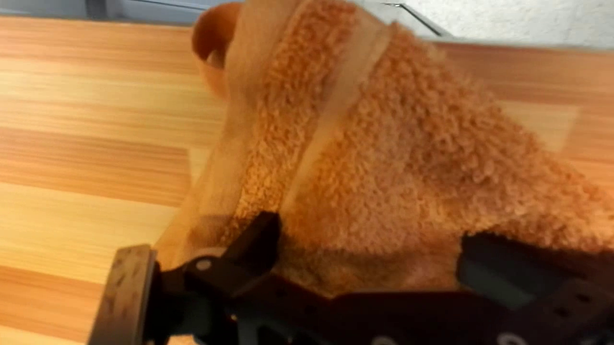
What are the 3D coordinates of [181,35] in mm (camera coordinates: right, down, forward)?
(-43, -48, 122)

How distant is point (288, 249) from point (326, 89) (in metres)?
0.059

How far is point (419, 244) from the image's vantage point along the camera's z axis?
4.74 inches

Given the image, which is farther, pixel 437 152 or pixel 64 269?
pixel 64 269

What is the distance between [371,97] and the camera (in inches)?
4.21

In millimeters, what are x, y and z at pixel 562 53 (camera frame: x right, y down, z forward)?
(74, -34, 102)

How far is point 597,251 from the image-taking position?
105 millimetres

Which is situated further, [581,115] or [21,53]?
[21,53]

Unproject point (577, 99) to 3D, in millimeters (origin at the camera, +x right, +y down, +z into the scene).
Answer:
(82, -22, 107)

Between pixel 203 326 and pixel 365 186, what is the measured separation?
0.208 ft

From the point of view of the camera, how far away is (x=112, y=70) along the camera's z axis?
133mm

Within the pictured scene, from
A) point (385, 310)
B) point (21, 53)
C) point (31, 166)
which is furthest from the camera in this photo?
point (31, 166)

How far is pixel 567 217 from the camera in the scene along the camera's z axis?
4.14 inches

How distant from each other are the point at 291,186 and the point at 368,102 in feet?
0.127

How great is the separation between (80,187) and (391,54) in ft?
0.492

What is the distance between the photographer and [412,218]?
0.386 feet

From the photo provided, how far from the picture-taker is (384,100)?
106 mm

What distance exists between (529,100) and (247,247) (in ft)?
0.326

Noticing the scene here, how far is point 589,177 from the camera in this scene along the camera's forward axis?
11.7 centimetres

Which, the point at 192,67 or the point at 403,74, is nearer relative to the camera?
the point at 403,74

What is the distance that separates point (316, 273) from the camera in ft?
0.420

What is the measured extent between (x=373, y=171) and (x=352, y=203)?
13 millimetres

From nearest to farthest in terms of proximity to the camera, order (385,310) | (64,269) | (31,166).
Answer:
(385,310)
(31,166)
(64,269)
